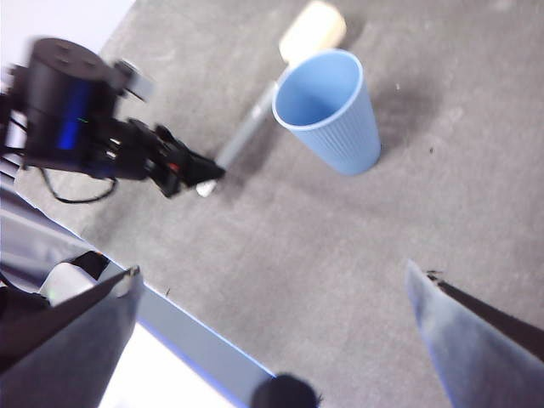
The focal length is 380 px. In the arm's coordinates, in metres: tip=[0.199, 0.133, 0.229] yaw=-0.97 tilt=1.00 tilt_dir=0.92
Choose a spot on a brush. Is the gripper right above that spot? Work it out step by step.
Brush: pixel (248, 131)
Where the gripper would land: (400, 370)
Error right in the image ≈ -0.140 m
Error up in the image ≈ 0.287 m
Image right, in the arm's axes = (cos(yaw), sin(yaw)) = (cos(-0.97), sin(-0.97)) = (0.565, -0.825)
Image up, in the arm's axes = (-sin(yaw), cos(yaw)) = (0.825, 0.565)
Move = error right × image right + error up × image up = -0.140 × (0.565, -0.825) + 0.287 × (0.825, 0.565) = (0.158, 0.278) m
Target = tip + move = (0.199, 0.133) + (0.158, 0.278) = (0.357, 0.411) m
Length of the move = √(0.158² + 0.278²) = 0.320 m
Lined up (within 0.02 m)? 0.320 ≥ 0.02, so no
